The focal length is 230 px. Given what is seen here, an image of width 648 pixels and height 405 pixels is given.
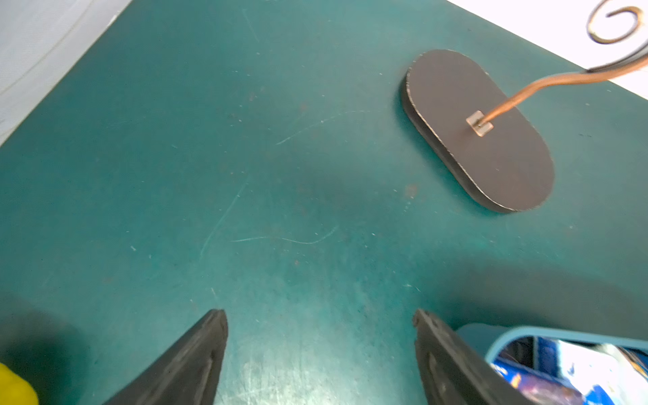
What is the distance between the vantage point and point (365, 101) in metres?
0.279

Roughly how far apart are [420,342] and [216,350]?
80mm

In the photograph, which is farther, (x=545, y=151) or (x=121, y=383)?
(x=545, y=151)

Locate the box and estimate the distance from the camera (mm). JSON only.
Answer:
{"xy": [561, 332], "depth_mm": 176}

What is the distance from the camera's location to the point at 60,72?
25.0 cm

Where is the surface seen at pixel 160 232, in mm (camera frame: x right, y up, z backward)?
(-157, -32, -221)

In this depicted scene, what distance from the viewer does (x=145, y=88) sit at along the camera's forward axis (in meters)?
0.255

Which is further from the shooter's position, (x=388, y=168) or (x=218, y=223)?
(x=388, y=168)

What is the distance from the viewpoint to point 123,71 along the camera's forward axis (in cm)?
25.7

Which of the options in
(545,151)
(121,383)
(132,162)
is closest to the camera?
(121,383)

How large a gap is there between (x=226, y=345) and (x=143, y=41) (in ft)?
1.086

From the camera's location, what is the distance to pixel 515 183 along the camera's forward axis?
0.251 m

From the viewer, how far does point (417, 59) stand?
0.918 feet

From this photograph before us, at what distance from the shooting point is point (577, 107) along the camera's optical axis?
310mm

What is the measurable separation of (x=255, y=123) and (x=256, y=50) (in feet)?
0.313

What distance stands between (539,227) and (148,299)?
415mm

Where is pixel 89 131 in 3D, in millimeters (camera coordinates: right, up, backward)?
(-244, 65, -238)

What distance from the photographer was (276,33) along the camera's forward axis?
29.0 cm
